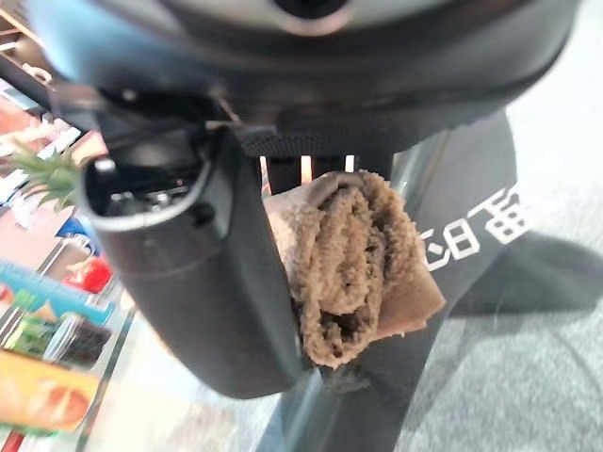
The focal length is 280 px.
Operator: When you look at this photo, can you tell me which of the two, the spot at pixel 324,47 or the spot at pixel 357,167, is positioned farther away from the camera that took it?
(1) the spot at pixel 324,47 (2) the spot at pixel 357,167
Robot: 2
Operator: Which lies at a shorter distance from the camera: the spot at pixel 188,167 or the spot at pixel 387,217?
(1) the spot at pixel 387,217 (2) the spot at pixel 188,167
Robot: 2
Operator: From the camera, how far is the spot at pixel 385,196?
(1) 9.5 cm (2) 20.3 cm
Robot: 1
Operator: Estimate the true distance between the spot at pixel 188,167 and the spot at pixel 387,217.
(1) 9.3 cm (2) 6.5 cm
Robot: 2
